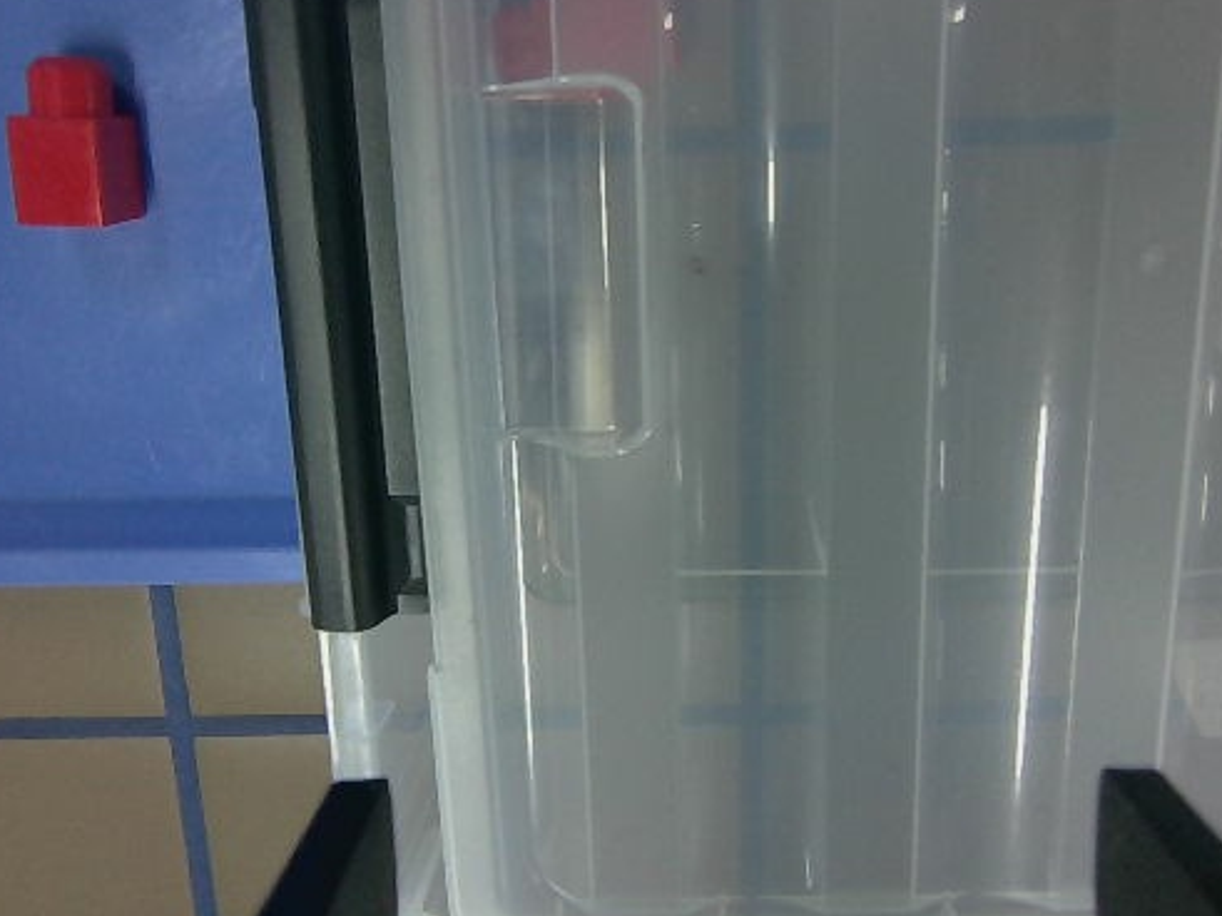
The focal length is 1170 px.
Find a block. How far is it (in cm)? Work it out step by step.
Pixel: (78, 145)
Endpoints: (77, 56), (77, 227)
Apparent size = 227 − 56 = 171 px
Real size ≈ 5.9 cm
Depth = focal length × real size ÷ apparent size = 1170 × 5.9 ÷ 171 = 40.4 cm
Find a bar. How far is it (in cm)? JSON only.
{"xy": [322, 282], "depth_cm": 25.5}
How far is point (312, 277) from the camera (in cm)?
25.4
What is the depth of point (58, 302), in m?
0.44
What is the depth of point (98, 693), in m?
0.49
